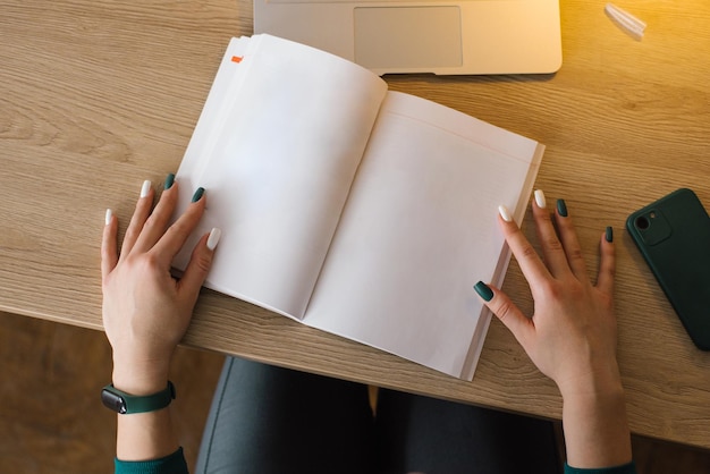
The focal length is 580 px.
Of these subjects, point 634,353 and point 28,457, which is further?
point 28,457

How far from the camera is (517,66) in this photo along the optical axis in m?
0.72

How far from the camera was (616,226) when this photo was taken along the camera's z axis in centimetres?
69

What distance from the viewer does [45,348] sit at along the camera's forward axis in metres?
1.17

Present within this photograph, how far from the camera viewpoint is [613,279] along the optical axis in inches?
26.4

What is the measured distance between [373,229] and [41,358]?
0.87 metres

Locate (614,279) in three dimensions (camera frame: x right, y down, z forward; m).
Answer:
(0.30, 0.05, 0.67)

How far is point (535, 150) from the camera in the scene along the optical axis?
2.29 feet

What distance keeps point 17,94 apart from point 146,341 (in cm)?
35

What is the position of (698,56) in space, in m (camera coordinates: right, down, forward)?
(0.43, -0.23, 0.73)

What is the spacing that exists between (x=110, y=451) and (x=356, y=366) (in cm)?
74

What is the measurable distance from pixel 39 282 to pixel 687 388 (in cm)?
74

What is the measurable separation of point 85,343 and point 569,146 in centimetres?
99

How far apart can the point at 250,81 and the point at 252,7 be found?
130 millimetres

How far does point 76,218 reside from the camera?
669 millimetres

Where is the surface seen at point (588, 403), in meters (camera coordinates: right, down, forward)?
(0.25, 0.18, 0.63)

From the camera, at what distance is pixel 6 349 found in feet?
3.84

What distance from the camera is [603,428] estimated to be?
2.07ft

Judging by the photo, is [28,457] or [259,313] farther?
[28,457]

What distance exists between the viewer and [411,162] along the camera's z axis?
0.66 meters

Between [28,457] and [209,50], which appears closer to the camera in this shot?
[209,50]
